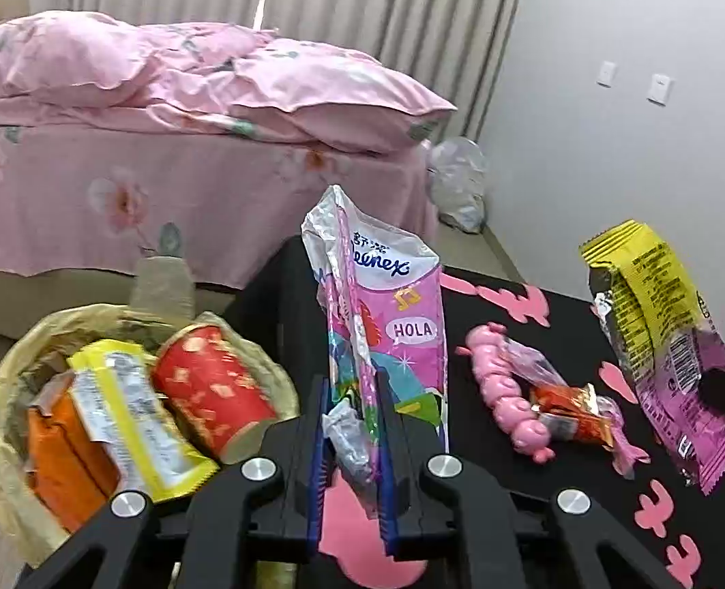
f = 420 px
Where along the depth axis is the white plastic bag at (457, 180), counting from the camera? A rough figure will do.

193 centimetres

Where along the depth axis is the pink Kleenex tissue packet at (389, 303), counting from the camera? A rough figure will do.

15 centimetres

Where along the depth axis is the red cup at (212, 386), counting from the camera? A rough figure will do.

26 centimetres

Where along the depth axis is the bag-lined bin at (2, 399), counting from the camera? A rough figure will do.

20 centimetres

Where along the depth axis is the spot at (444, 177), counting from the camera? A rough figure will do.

193 centimetres

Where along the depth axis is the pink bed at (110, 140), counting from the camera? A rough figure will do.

53 centimetres

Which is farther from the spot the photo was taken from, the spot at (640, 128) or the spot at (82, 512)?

the spot at (640, 128)

